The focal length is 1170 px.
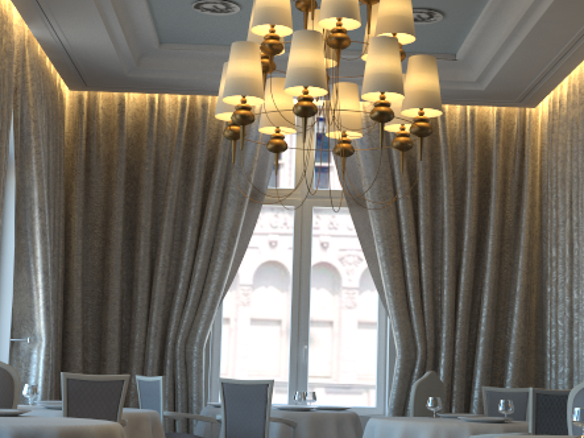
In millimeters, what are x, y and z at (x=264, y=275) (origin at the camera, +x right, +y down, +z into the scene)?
(-451, 913, 19035)

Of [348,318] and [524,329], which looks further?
[348,318]

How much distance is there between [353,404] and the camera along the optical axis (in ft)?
61.6

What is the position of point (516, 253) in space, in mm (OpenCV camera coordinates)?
(2385, 372, 12448)

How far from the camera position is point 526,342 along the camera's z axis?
1205cm

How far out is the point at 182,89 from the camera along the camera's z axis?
39.7 ft

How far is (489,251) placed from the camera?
40.0ft

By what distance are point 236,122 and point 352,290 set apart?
12.2 m

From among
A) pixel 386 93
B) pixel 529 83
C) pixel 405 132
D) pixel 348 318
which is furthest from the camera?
pixel 348 318

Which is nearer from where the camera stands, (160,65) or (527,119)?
(160,65)

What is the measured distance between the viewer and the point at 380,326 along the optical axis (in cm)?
1252

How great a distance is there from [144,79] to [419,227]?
3.23 metres

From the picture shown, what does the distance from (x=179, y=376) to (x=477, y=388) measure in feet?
9.96

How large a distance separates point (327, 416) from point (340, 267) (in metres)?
8.68

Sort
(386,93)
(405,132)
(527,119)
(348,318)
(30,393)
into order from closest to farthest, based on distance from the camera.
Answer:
(386,93) → (405,132) → (30,393) → (527,119) → (348,318)

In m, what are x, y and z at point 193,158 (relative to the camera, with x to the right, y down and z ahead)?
(-1.04, -0.63, 12.33)

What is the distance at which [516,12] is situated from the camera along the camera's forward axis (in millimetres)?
9776

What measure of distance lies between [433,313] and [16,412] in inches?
238

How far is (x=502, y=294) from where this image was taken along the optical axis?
1238 centimetres

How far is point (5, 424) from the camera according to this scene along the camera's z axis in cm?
603

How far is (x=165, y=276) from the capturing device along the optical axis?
12.0m

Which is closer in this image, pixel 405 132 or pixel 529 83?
pixel 405 132

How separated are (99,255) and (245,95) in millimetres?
5738
